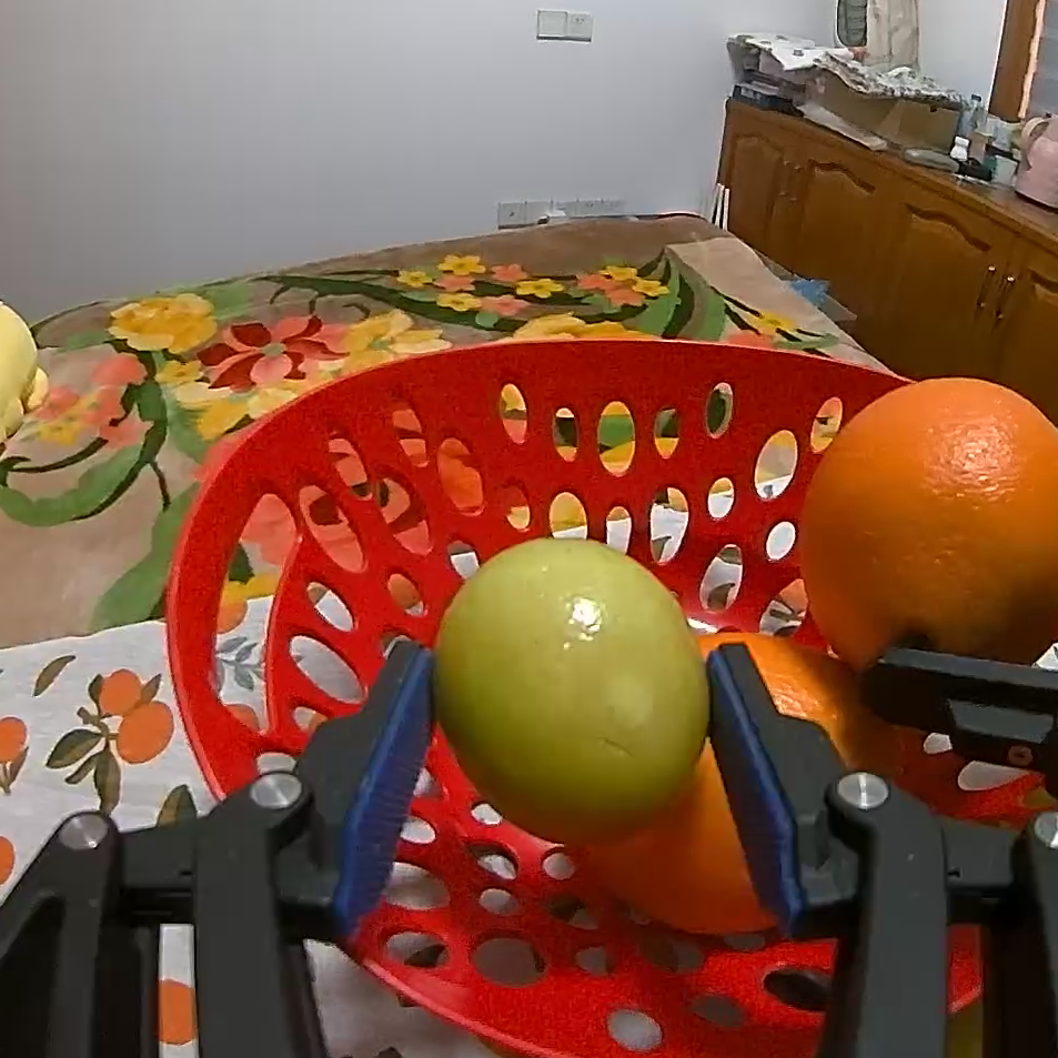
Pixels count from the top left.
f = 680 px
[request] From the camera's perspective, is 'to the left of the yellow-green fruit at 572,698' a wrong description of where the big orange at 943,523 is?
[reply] yes
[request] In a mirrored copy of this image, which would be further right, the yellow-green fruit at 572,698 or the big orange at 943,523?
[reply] the yellow-green fruit
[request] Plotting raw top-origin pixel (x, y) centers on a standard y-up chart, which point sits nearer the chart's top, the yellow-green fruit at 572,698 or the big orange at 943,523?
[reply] the yellow-green fruit
